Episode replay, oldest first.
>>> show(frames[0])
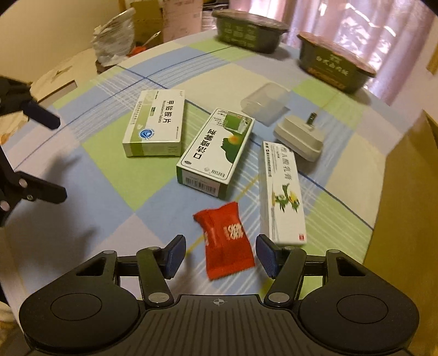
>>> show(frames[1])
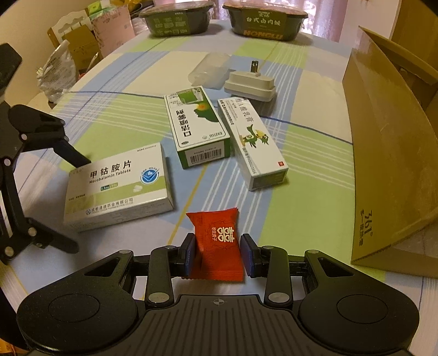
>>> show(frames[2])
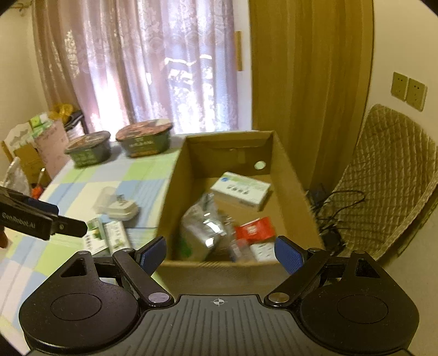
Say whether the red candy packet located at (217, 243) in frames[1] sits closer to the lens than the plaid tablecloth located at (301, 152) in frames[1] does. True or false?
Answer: true
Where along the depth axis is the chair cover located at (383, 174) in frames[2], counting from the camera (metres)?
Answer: 0.522
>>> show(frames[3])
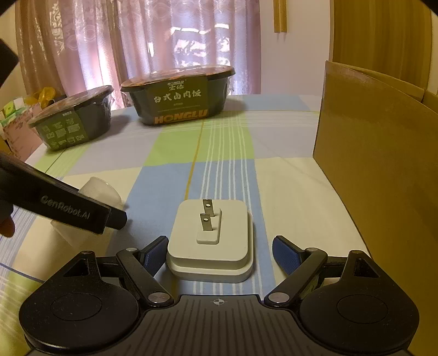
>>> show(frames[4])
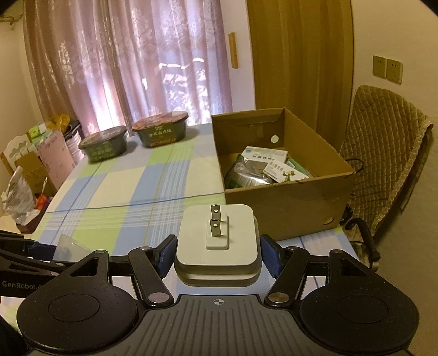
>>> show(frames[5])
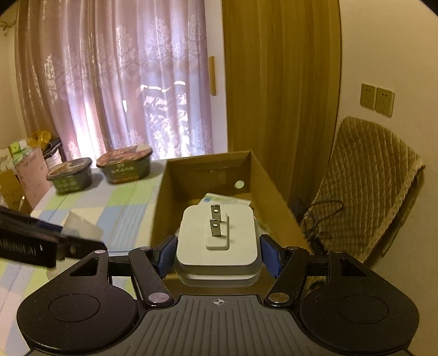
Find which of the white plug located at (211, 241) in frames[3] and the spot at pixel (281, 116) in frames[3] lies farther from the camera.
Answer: spot at pixel (281, 116) in frames[3]
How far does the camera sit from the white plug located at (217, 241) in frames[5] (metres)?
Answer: 0.121
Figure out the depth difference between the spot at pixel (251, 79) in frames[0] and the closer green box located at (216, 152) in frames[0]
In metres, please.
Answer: 0.140
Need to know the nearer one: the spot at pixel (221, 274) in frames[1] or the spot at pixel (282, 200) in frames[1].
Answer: spot at pixel (221, 274) in frames[1]
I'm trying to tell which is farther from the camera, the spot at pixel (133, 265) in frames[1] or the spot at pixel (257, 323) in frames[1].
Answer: spot at pixel (133, 265) in frames[1]
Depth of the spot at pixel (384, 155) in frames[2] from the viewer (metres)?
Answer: 0.517
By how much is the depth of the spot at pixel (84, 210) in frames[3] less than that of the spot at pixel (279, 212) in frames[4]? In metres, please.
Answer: 0.204
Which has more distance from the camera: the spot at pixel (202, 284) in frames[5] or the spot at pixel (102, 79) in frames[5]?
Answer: spot at pixel (102, 79) in frames[5]
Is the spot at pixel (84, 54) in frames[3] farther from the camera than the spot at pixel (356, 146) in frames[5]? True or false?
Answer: true
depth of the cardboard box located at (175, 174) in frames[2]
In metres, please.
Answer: 0.375
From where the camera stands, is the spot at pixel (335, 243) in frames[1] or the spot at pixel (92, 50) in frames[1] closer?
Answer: spot at pixel (335, 243) in frames[1]
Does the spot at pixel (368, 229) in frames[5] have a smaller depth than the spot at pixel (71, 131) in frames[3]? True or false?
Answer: false
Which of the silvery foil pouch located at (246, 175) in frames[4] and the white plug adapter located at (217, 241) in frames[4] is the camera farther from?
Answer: silvery foil pouch
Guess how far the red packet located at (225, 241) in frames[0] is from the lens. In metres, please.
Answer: 0.179
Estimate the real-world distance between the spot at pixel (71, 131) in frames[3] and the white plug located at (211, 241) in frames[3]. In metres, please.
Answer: 0.364
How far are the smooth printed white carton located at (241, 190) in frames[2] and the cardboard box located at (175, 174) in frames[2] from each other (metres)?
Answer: 0.163
